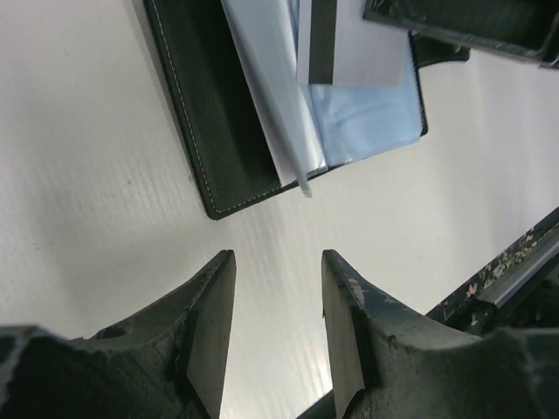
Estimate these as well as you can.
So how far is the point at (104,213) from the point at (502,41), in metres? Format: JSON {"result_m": 0.185}
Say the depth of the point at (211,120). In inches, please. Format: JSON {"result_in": 6.8}
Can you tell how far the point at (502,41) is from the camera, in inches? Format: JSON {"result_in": 6.4}
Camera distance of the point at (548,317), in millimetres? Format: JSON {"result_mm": 358}
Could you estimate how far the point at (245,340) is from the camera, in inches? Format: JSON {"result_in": 7.7}
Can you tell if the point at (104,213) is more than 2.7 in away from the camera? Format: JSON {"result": true}
